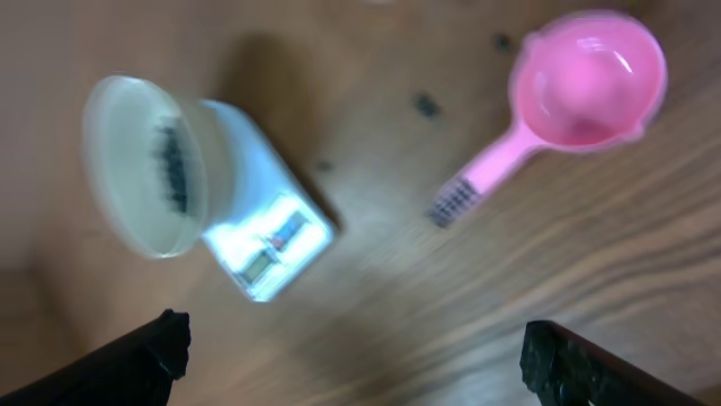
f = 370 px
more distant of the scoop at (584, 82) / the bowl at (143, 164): the bowl
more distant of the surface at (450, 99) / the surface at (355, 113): the surface at (355, 113)
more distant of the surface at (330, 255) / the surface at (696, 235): the surface at (330, 255)
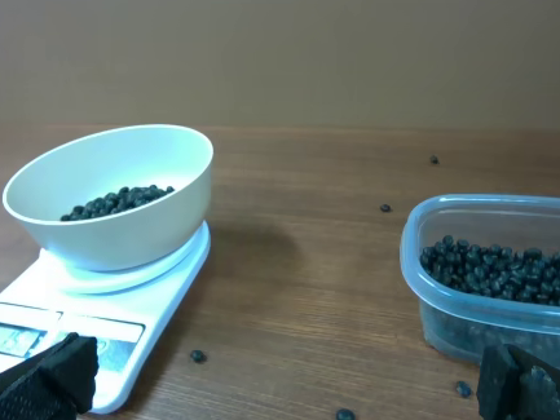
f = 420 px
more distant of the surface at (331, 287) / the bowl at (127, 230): the surface at (331, 287)
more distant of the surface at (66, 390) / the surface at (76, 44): the surface at (76, 44)
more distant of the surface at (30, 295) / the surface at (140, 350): the surface at (30, 295)
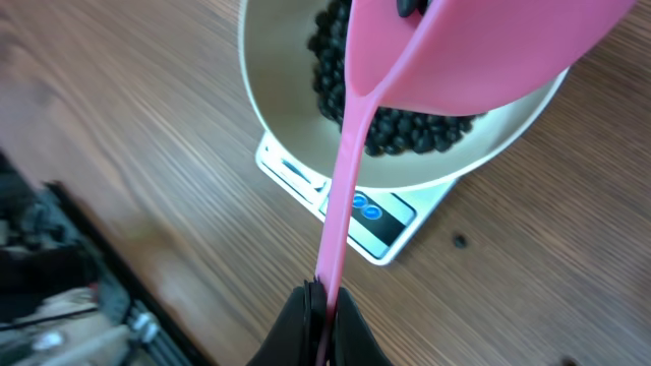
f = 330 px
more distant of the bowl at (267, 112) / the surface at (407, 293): the surface at (407, 293)
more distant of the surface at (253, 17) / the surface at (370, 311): the surface at (370, 311)
